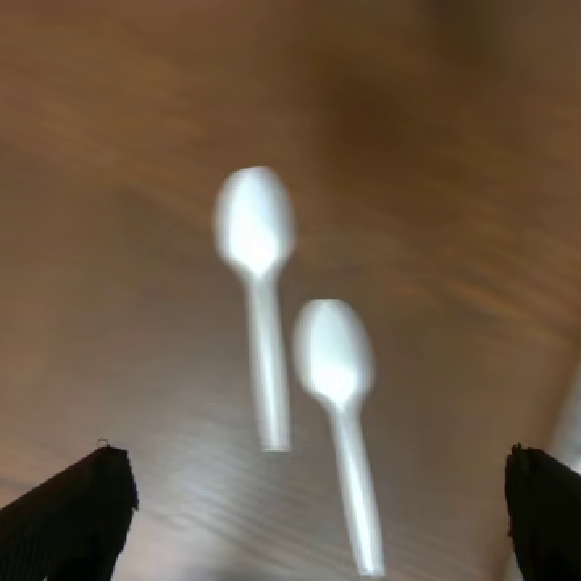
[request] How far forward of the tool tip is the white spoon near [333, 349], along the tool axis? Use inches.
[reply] 7.7 inches
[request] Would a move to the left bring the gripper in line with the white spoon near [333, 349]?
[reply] no
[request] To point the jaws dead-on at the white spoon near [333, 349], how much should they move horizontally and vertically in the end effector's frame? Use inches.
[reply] right: 0.5 inches / down: 3.8 inches
